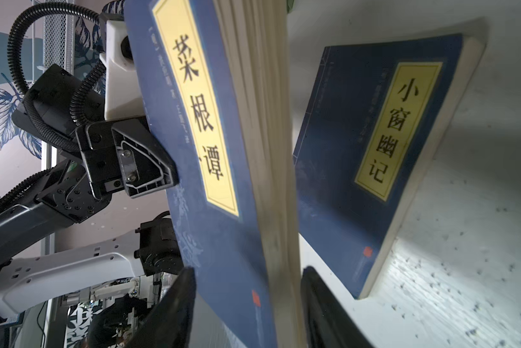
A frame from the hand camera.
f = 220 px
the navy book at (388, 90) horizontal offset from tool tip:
10.8 cm to the right.
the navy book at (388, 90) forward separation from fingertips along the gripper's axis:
10.2 cm.
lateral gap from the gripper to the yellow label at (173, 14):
3.0 cm to the left.
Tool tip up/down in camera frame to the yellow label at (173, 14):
Up.
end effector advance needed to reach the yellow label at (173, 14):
4.6 cm.
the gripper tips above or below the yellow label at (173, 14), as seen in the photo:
Below.
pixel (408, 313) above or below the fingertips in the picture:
Below.
